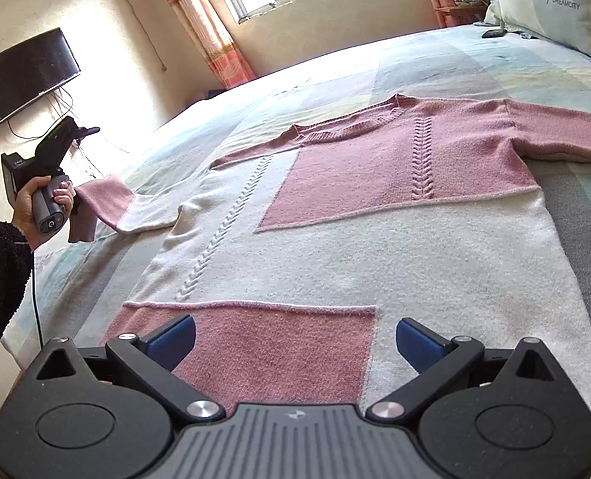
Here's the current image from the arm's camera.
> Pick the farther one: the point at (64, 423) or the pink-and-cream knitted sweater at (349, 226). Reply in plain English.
The pink-and-cream knitted sweater at (349, 226), I'd say.
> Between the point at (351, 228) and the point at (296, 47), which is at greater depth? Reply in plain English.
The farther one is the point at (296, 47).
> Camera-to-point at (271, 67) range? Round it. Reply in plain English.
The camera is 96 inches from the point at (271, 67).
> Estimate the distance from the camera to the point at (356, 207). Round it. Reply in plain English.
Approximately 11 inches.
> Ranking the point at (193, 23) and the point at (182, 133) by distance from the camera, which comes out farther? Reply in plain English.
The point at (193, 23) is more distant.
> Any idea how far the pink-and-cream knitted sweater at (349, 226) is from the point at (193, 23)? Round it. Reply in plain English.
Somewhere around 110 inches.
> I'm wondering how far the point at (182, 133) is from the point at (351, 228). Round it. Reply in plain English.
They're about 37 inches apart.
